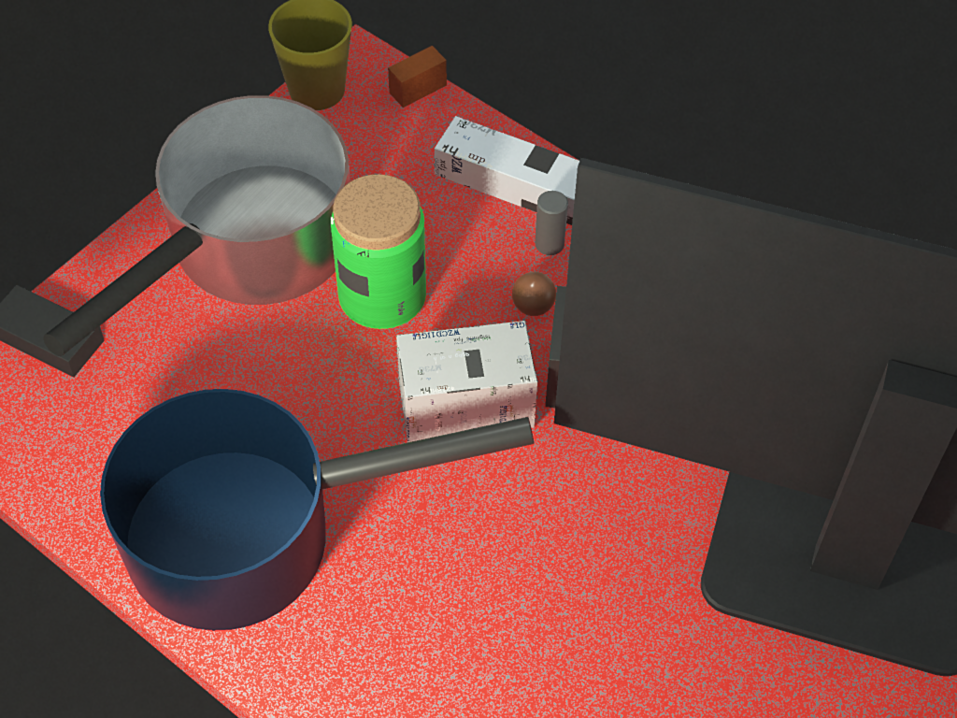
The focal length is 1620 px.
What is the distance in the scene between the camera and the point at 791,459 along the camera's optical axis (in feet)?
4.044

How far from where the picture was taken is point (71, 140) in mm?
2600

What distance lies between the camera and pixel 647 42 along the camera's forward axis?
8.977 feet

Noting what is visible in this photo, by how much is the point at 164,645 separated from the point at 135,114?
1.525 m

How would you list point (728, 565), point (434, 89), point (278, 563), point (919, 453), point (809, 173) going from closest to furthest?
point (919, 453), point (278, 563), point (728, 565), point (434, 89), point (809, 173)

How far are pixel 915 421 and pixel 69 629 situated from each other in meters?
1.358

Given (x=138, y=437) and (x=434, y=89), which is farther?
(x=434, y=89)

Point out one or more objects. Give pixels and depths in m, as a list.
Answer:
- jar (379, 251): 1.354 m
- pot (237, 195): 1.527 m

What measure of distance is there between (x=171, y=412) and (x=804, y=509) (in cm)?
52.4

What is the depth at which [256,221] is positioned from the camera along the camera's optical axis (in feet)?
4.953

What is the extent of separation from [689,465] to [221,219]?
1.618ft

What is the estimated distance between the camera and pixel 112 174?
2.562 meters

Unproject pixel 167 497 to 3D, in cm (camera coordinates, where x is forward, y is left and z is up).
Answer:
(134.4, 25.8, -11.5)

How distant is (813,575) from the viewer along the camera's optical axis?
1.304m

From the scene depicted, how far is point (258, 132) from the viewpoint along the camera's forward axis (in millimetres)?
1510

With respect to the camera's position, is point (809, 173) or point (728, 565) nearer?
point (728, 565)

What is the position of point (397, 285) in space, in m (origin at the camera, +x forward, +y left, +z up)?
(1.393, 0.070, 0.063)

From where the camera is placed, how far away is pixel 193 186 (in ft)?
4.980
